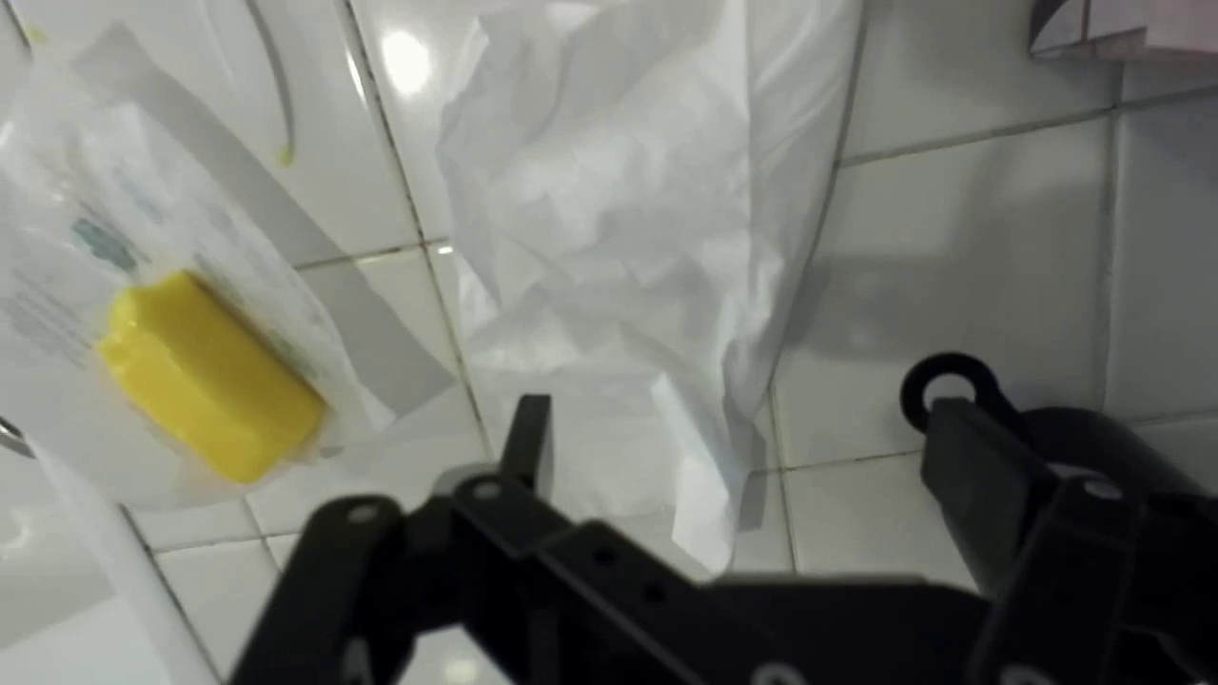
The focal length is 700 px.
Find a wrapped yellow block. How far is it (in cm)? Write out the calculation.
Pixel: (213, 377)
Edge pixels: (121, 294), (286, 460)
Size in pixels = √((286 - 121)² + (460 - 294)²) = 234 px
Actual size ≈ 7.7 cm
Distance from the camera = focal length × actual size / size in pixels = 700 × 7.7 / 234 = 23.0 cm
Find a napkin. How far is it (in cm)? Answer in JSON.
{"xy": [618, 218], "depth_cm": 22.6}
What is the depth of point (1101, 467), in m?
0.209
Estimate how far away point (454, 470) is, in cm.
28.3
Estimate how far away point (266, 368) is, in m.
0.259
